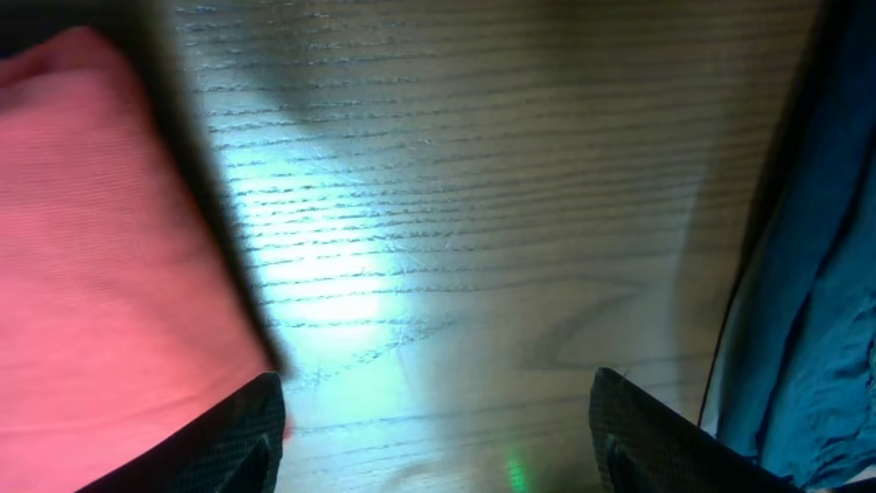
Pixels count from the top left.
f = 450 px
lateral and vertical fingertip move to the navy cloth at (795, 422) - 19.5 cm to the right; 11.5 cm down
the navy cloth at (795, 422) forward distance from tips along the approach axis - 10.6 cm
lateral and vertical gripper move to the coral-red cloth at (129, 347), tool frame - 10.9 cm to the left; 2.7 cm down
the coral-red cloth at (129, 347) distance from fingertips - 12.5 cm
